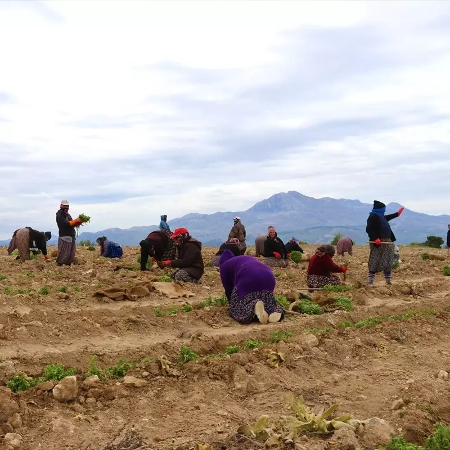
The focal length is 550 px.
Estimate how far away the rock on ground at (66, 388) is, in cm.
460.5
